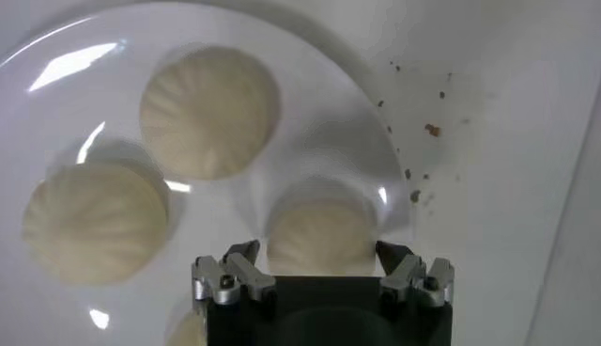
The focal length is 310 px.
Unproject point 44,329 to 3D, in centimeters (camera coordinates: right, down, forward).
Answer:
(-18.7, 11.1, 22.0)

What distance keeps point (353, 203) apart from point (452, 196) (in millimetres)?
93

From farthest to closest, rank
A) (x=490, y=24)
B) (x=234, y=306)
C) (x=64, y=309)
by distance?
(x=490, y=24)
(x=64, y=309)
(x=234, y=306)

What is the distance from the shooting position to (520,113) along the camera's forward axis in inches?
10.39

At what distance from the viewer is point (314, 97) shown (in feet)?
0.71

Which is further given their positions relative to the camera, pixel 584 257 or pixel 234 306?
pixel 584 257

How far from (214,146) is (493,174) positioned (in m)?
0.23

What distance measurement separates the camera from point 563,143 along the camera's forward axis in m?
0.28

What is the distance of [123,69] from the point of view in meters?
0.20

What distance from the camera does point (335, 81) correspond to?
212 mm

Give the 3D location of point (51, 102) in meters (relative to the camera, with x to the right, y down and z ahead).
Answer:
(-0.161, -0.046, 0.195)

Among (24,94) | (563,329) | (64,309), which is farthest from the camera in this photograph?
(563,329)

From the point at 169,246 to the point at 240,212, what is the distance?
58 mm

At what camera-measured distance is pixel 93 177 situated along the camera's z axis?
0.657ft

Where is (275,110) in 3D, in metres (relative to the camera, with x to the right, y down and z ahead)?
(-0.020, -0.046, 0.220)

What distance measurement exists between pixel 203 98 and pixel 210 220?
8.9cm

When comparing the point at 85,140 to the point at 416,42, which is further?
the point at 416,42

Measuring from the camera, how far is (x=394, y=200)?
0.23m

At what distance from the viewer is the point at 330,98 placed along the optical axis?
21.7 cm

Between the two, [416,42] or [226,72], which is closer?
[226,72]

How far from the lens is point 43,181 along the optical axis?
20.5 cm

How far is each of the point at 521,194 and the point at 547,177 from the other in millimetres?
29

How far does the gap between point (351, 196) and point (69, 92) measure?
0.668 ft
